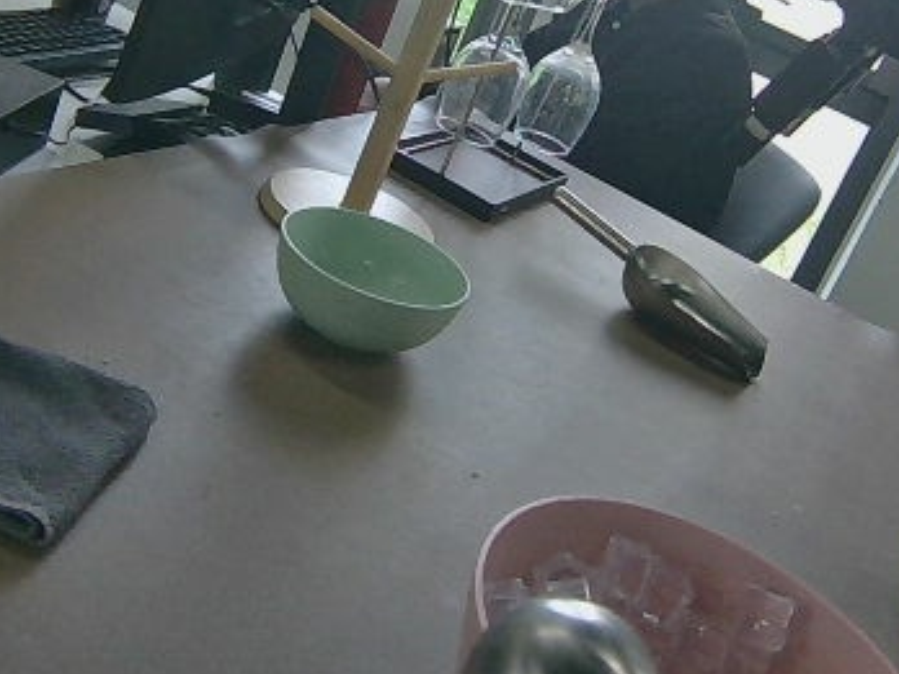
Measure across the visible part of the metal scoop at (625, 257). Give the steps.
Real size ≈ 24.2 cm
Opposite edges: (553, 193), (758, 374)
Apparent size = √((758 − 553)² + (374 − 193)²) = 273 px
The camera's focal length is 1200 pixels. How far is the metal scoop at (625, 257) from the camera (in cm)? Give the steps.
Depth = focal length × real size ÷ apparent size = 1200 × 24.2 ÷ 273 = 106.4 cm
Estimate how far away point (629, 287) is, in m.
1.036
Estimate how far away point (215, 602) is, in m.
0.527
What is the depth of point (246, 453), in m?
0.639
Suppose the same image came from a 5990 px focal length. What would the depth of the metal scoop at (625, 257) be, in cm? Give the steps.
Depth = focal length × real size ÷ apparent size = 5990 × 24.2 ÷ 273 = 531.0 cm
